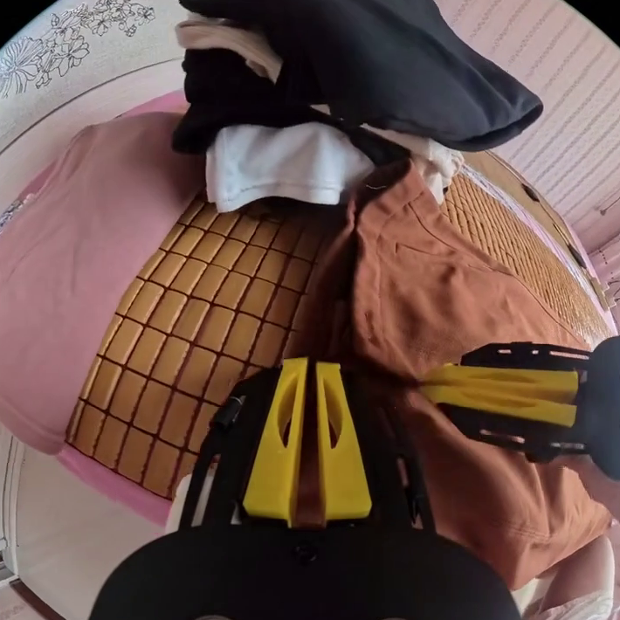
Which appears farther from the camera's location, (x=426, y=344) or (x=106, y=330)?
(x=426, y=344)

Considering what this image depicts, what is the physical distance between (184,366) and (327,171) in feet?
0.61

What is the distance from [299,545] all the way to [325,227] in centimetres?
27.3

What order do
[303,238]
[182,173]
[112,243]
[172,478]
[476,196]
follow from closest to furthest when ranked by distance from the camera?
1. [172,478]
2. [112,243]
3. [182,173]
4. [303,238]
5. [476,196]

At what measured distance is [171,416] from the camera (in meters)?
0.15

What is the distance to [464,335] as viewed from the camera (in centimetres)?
21.7

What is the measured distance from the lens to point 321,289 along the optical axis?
20.0cm

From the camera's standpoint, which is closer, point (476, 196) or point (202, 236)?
point (202, 236)

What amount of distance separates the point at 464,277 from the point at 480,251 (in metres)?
0.10

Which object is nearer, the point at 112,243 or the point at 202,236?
the point at 112,243

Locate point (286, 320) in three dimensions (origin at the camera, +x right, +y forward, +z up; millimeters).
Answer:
(-19, 203, -8)

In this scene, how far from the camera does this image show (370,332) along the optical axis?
176 mm

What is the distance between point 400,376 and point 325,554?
0.499 feet

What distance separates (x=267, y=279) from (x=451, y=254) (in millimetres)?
244

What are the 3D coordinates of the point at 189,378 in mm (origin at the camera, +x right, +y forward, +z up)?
(-90, 164, -47)

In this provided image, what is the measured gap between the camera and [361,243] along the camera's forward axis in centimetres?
20.8

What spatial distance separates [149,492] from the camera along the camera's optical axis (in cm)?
11.7

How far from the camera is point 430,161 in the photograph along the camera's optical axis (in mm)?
184

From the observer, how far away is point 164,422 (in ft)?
0.47

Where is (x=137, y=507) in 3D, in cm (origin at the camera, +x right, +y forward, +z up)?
(-12.9, 11.1, -13.3)

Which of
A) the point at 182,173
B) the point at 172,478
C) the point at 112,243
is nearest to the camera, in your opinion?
the point at 172,478

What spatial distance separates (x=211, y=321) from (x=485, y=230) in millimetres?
513

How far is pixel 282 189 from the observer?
0.20m
